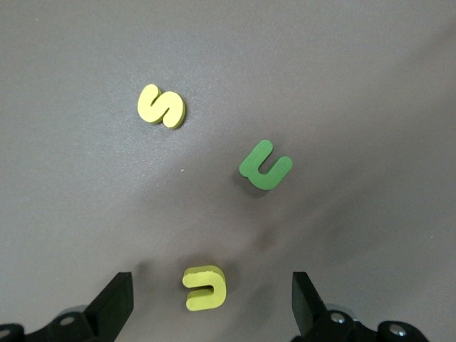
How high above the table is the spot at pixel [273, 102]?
Its height is 0.0 cm.
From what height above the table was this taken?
It's 16.0 cm up.
